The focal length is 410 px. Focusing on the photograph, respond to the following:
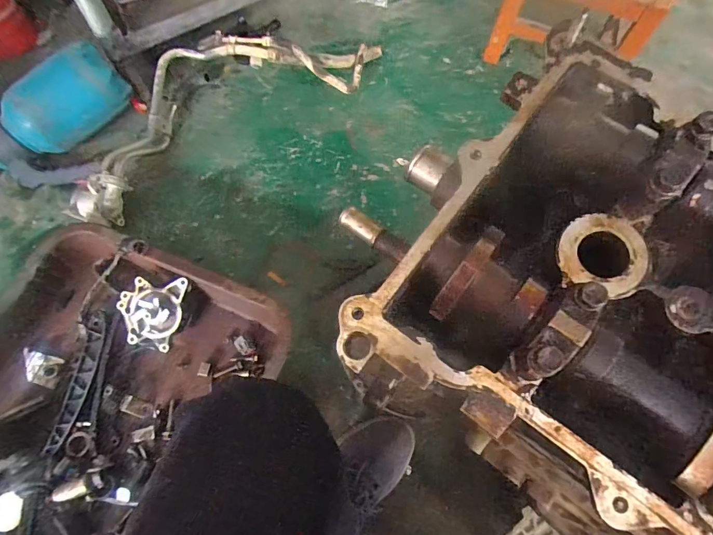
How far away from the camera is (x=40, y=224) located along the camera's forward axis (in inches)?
30.95

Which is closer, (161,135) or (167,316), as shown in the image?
(167,316)

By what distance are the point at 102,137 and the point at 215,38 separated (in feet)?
1.024

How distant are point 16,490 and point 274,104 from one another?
822 mm

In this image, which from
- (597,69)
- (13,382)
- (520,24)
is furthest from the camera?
(520,24)

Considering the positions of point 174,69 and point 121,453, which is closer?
point 121,453

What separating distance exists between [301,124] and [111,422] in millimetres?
664

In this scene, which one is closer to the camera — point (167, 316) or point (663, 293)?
point (663, 293)

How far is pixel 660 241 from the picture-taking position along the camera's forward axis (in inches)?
7.84

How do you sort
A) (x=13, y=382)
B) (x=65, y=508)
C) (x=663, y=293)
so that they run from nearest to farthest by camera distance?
(x=663, y=293)
(x=65, y=508)
(x=13, y=382)

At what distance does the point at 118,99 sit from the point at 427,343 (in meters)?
0.917

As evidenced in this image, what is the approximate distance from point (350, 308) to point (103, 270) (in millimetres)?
664

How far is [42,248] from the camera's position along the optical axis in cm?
69.4

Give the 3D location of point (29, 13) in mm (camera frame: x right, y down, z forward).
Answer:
(-762, -593, 961)

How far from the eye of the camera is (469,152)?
0.731 feet

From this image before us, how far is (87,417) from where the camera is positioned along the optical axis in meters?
0.617

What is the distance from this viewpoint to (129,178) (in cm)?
76.7

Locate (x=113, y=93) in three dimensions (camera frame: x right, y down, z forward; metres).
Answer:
(-0.494, -0.354, 0.838)

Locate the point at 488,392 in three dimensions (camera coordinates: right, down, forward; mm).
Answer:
(62, 58, 192)

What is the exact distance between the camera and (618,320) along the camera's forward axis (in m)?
0.211

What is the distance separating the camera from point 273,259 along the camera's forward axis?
0.764 metres

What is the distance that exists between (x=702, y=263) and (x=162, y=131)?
0.928 meters

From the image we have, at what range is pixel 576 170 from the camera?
0.703ft
